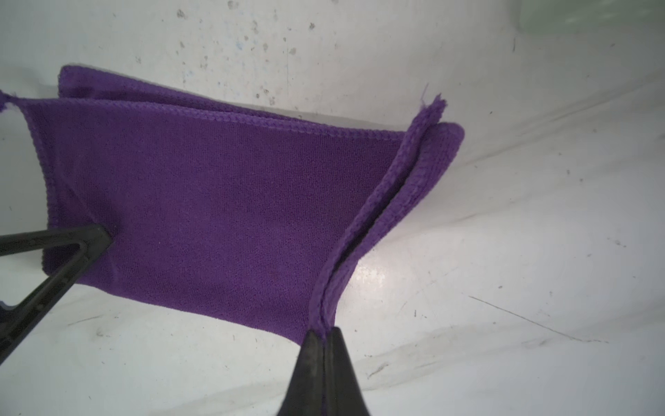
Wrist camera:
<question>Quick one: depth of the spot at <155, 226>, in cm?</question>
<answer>I'd estimate 15.7 centimetres.</answer>
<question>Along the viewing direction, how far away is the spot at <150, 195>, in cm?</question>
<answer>Depth: 15.3 centimetres.</answer>
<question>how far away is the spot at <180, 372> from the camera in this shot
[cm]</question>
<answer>That's 19.7 centimetres.</answer>
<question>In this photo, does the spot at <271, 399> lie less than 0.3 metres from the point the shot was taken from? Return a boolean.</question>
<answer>true</answer>
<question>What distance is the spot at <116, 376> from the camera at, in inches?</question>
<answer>Maybe 8.0 inches.</answer>
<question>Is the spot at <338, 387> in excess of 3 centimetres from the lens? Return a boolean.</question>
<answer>true</answer>
